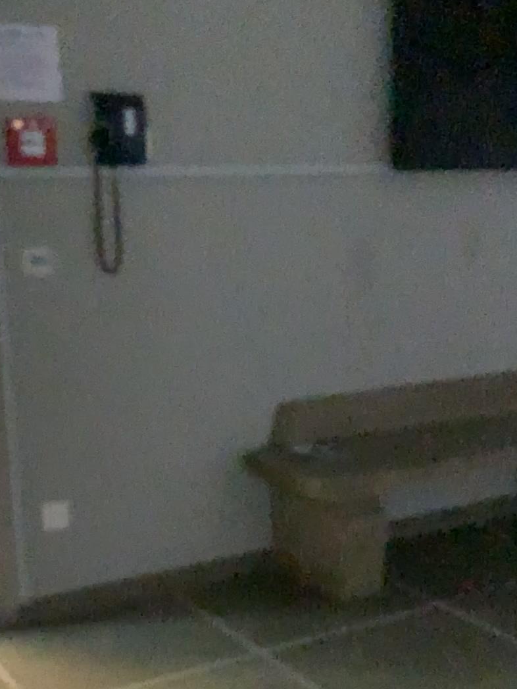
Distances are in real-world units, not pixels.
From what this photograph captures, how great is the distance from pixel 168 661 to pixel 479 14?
2551mm

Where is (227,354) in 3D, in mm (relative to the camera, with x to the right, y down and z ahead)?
(-106, 37, 3694)

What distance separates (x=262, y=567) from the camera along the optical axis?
3.79 m

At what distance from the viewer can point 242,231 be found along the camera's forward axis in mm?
3671

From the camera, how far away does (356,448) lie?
12.0 feet

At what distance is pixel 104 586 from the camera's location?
352cm

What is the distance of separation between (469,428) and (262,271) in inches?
38.5

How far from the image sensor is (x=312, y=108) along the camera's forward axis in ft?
12.3

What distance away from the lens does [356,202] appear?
12.8ft

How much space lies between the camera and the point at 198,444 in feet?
12.0

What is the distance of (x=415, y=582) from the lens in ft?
12.0

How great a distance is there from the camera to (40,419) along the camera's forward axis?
336 cm

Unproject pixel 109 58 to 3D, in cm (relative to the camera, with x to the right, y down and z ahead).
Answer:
(-46, -87, 336)

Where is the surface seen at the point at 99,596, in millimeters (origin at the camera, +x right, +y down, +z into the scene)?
(-530, 839, 3479)
